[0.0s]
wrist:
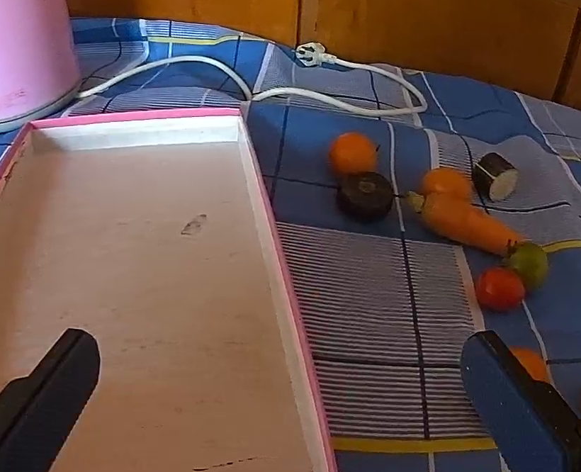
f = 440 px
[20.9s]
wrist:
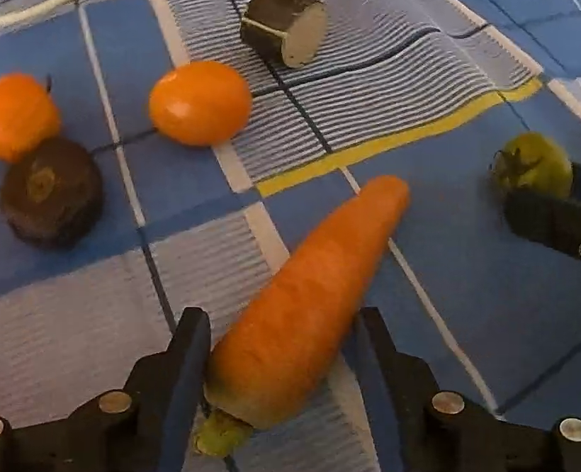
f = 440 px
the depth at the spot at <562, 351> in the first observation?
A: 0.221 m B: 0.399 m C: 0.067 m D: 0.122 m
A
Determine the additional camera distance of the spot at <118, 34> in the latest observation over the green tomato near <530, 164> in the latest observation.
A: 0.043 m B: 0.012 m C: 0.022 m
A
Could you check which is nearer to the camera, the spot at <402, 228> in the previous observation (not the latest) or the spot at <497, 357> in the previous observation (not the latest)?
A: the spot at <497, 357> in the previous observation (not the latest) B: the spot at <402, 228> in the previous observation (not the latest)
A
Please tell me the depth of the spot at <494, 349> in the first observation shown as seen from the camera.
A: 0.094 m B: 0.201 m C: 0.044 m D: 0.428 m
A
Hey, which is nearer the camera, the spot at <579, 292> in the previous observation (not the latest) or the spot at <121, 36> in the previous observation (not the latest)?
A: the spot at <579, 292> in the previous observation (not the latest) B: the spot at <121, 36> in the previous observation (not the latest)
A
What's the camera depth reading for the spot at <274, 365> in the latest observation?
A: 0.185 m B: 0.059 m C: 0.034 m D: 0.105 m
D
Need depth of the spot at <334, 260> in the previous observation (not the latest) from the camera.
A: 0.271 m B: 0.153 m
A
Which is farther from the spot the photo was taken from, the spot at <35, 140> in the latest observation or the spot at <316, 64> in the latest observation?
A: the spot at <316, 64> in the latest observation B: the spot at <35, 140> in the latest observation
A
